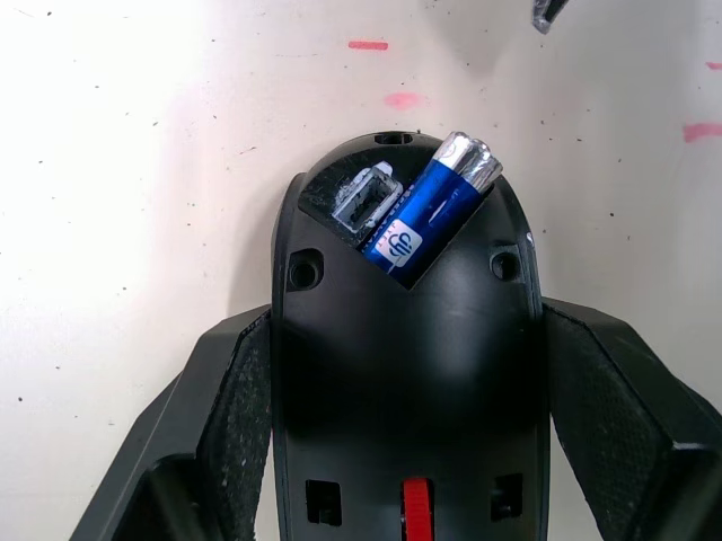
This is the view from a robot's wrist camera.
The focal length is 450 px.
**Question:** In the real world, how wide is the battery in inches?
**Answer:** approximately 0.5 in

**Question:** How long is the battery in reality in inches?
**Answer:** approximately 1.2 in

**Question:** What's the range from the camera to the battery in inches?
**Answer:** approximately 3.3 in

